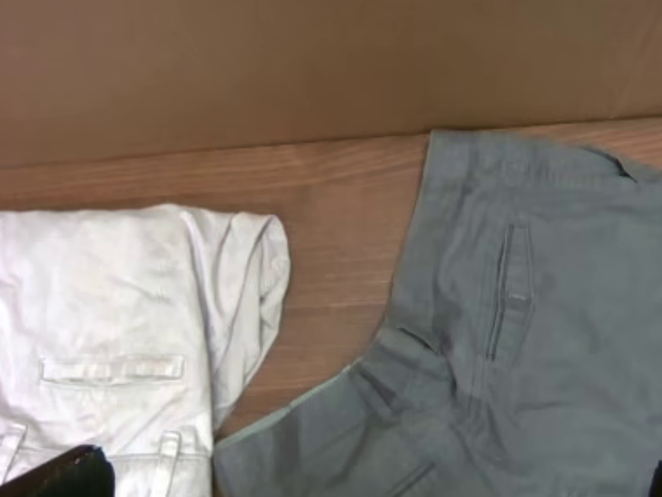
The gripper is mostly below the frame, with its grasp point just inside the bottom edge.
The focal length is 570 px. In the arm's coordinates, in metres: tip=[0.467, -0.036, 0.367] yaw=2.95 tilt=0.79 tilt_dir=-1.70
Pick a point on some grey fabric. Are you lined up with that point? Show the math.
Grey fabric: at (643, 318)
Going straight down, the gripper lands at: (407, 476)
Offset right in the image ≈ 0.199 m
Offset up in the image ≈ 0.126 m
Image right, in the arm's axes = (cos(yaw), sin(yaw)) = (cos(2.95), sin(2.95)) = (-0.982, 0.190)
Image up, in the arm's axes = (-sin(yaw), cos(yaw)) = (-0.190, -0.982)
Move = offset right × image right + offset up × image up = 0.199 × (-0.982, 0.190) + 0.126 × (-0.190, -0.982) = (-0.219, -0.086) m
Goal = tip + move = (0.467, -0.036) + (-0.219, -0.086) = (0.248, -0.122) m
Distance to move = √((-0.219)² + (-0.086)²) = 0.235 m
Lined up (within 0.02 m)? 0.235 ≥ 0.02, so no
